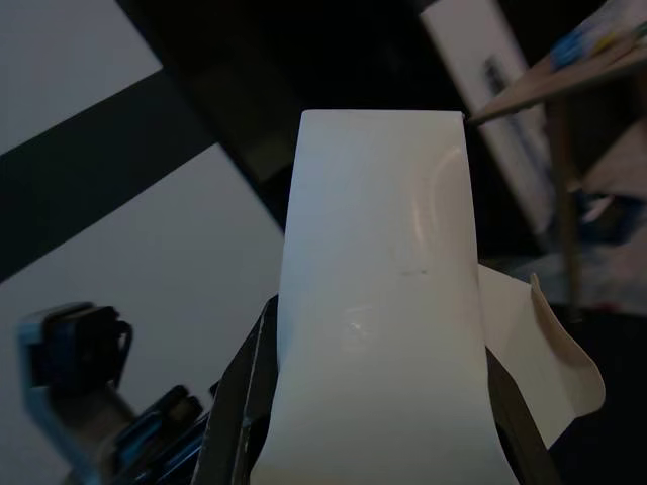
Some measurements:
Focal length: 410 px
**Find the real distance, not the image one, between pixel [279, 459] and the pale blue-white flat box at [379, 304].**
Roughly 2.8 centimeters.

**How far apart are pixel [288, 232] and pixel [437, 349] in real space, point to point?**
Roughly 3.3 centimeters.

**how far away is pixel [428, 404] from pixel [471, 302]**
Roughly 1.9 centimeters.

